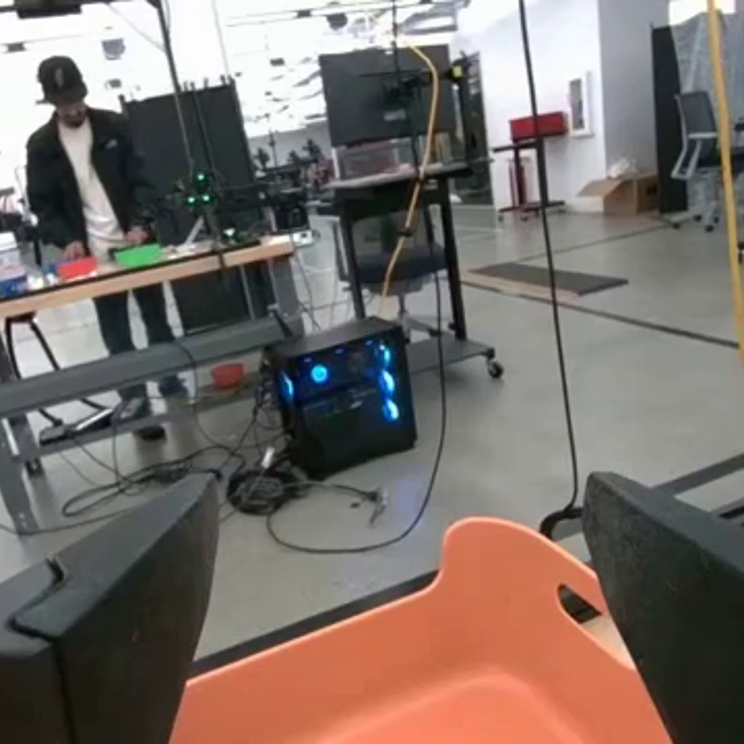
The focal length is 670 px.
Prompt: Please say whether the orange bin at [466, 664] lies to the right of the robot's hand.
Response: Yes.

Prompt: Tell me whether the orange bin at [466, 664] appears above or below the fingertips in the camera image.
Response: Below.

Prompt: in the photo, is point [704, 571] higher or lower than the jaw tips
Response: Lower.

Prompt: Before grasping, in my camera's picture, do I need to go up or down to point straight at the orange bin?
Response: Down.

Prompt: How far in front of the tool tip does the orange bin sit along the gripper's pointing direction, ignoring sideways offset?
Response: 6.0in.

